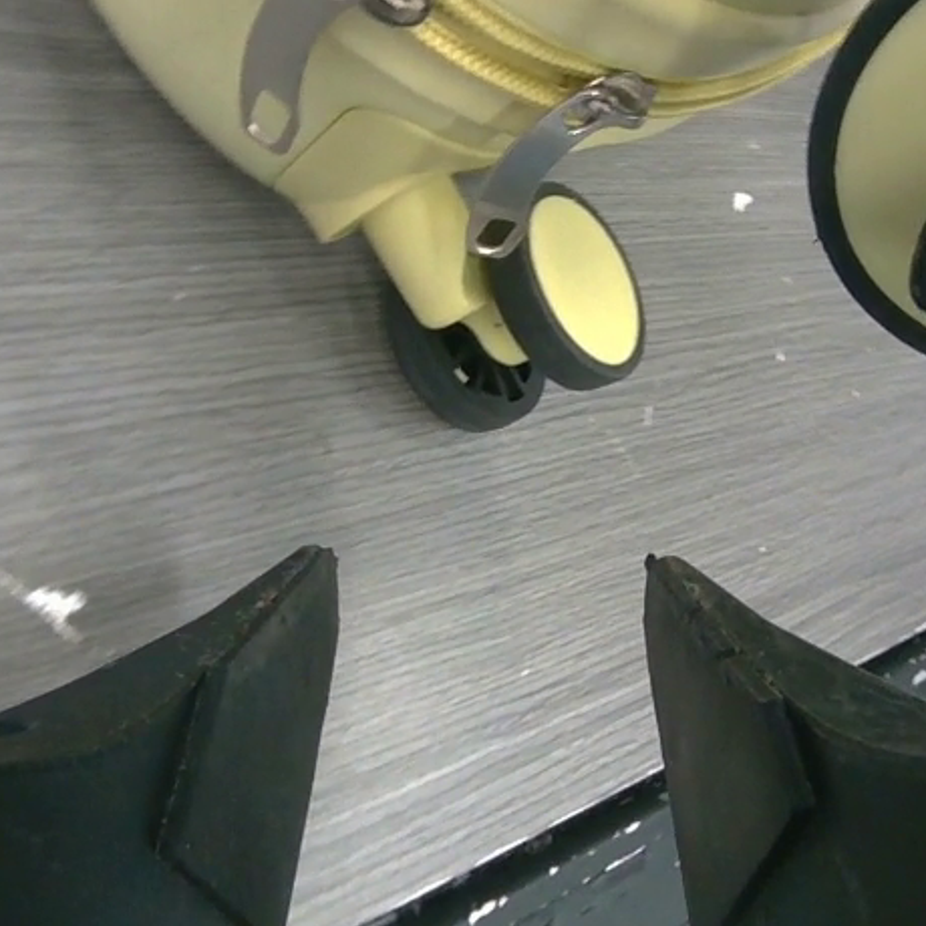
### Would light from a torch held at the luggage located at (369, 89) have to travel right or left across the picture to reach the twin caster wheel?
right

### After rotating this photo by 360 degrees, is the twin caster wheel to the left or right of the luggage?
right

### Would a line sliding down from the top of the photo reach the twin caster wheel before the luggage?
no

### Viewed upside down, would the twin caster wheel look lower in the photo than the luggage?
no

